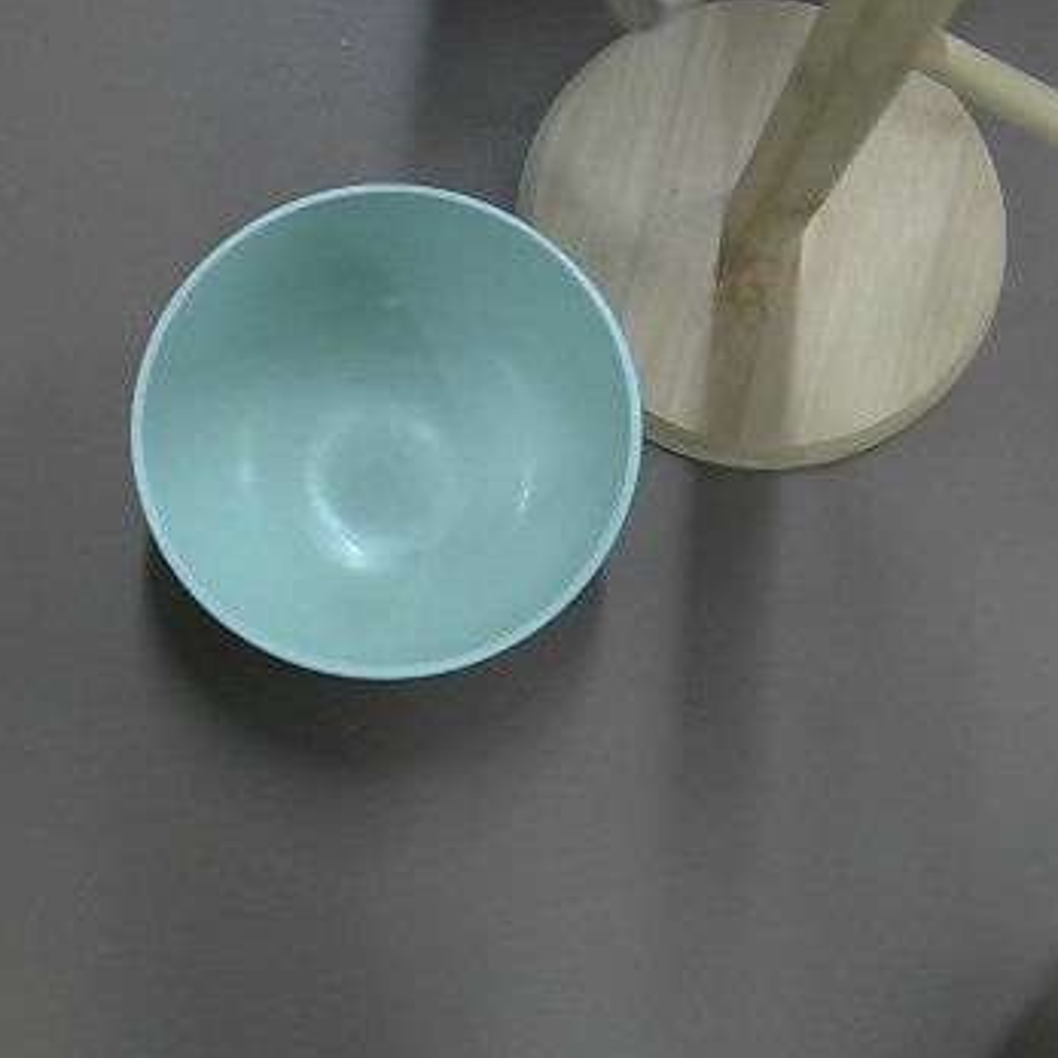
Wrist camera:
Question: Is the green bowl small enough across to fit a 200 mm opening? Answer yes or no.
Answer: Yes.

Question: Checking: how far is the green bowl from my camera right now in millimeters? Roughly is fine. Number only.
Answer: 420

